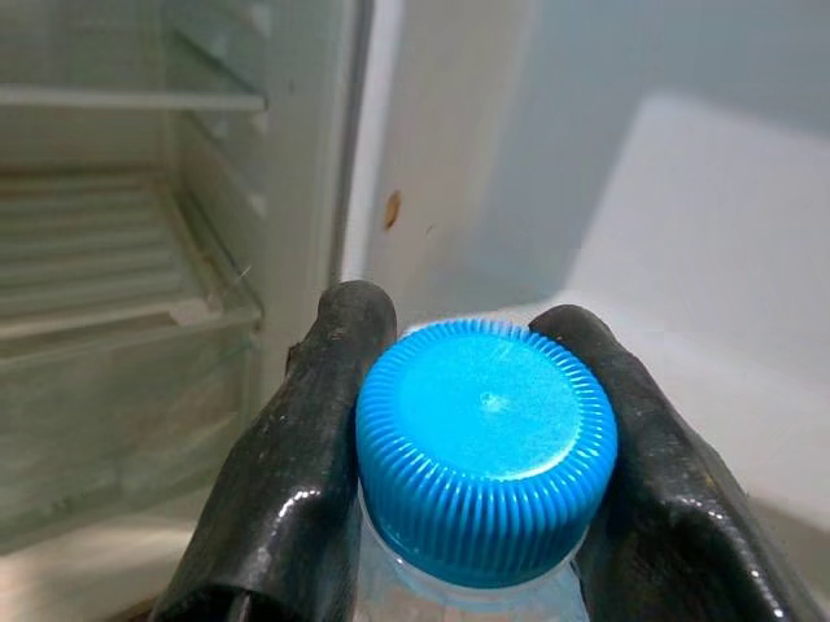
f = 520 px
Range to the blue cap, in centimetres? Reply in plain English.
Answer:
Maybe 6.2 cm.
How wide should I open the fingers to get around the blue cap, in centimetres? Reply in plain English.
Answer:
3.2 cm wide.
